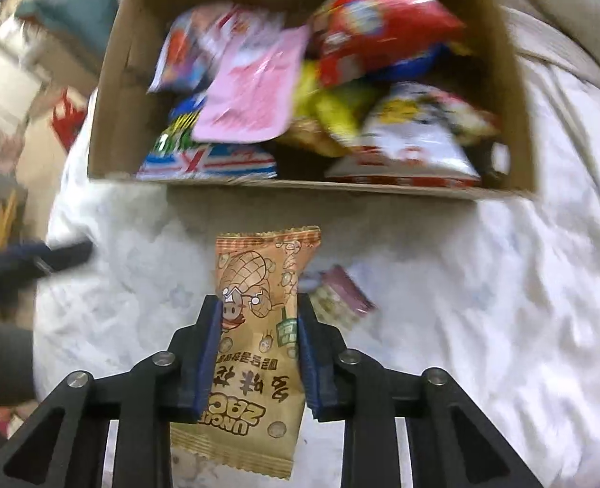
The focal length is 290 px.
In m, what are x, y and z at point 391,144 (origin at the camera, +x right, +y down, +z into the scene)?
(0.057, -0.059, 0.163)

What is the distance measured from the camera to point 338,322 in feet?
0.630

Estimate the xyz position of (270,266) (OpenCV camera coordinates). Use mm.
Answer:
(-12, 9, 117)

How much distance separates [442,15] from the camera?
4.37 inches

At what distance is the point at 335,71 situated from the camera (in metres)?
0.147

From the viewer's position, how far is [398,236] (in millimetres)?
201

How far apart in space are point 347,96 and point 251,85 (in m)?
0.061

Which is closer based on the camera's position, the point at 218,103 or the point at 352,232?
the point at 218,103

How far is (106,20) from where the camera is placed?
0.360 m

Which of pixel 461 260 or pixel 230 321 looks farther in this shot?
pixel 461 260

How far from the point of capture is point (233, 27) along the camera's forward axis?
183 millimetres

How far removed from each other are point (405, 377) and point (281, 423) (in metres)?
0.046

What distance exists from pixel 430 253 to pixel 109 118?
254 millimetres

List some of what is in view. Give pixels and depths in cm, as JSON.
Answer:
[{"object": "pink packet", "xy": [255, 99], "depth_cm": 15.8}, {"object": "cardboard box", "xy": [113, 70], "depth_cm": 15.8}, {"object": "orange peanut packet", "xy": [257, 292], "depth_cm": 11.3}]

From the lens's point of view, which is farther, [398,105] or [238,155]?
[238,155]

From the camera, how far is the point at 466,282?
0.594 ft

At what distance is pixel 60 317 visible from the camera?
0.774ft

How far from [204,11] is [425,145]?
0.661ft
